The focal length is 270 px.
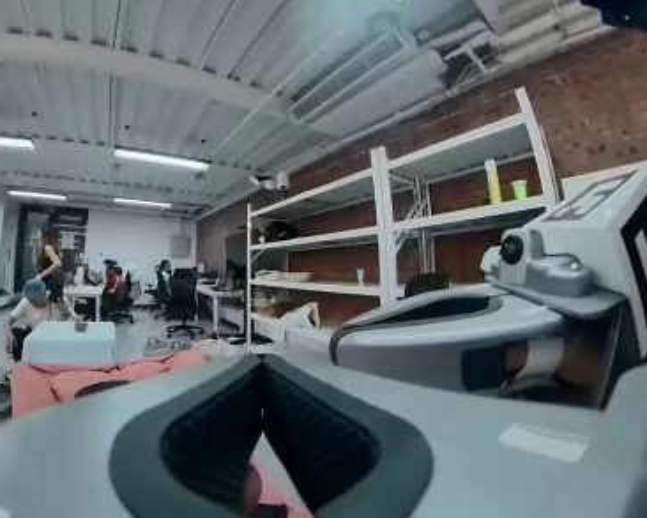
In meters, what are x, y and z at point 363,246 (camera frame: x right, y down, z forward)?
(0.416, -0.125, 2.844)

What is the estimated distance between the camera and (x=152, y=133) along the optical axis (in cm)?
277.4

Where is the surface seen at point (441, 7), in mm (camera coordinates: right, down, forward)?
(975, -1743, 1452)

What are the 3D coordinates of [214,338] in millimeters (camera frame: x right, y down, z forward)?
(-1457, 1144, 3462)

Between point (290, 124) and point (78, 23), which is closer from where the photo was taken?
point (78, 23)

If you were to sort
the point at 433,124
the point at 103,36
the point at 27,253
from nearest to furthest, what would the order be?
1. the point at 103,36
2. the point at 433,124
3. the point at 27,253

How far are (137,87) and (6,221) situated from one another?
494.8 centimetres

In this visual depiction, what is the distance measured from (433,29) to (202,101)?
2.291 m

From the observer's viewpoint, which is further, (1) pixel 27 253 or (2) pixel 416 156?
(1) pixel 27 253

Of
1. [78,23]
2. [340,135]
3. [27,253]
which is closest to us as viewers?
[78,23]

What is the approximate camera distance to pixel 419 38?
1686mm

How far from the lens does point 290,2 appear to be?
4.386 feet

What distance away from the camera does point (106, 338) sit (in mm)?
1432

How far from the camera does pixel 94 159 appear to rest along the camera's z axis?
310.1 cm

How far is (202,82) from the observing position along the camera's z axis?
186.7 cm

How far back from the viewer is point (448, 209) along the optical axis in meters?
2.177

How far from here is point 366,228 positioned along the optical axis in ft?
6.448

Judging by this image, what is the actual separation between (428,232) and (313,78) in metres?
1.738

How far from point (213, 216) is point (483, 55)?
223.26 inches

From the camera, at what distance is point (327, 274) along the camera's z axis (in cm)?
321.4

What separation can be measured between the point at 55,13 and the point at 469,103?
330.9cm

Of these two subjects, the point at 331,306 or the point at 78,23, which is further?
the point at 331,306

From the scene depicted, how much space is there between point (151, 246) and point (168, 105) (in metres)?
3.792
